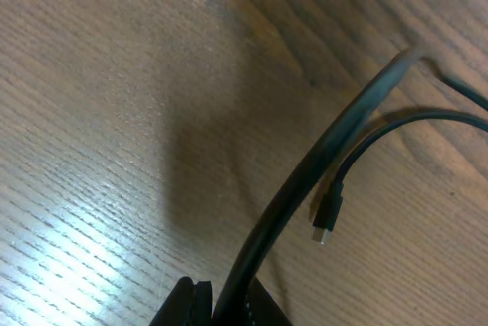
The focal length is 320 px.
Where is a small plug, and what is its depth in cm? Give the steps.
Position in the image: (326, 217)
Edges: (317, 240), (338, 182)
Size in the image = √((338 - 317)² + (240 - 182)²) = 62 px
Actual size ≈ 3.3 cm
Depth = focal length · actual size / size in the image = 320 · 3.3 / 62 = 17.0 cm
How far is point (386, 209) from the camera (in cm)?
17.6
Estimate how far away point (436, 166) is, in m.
0.18
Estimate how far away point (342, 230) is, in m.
0.17
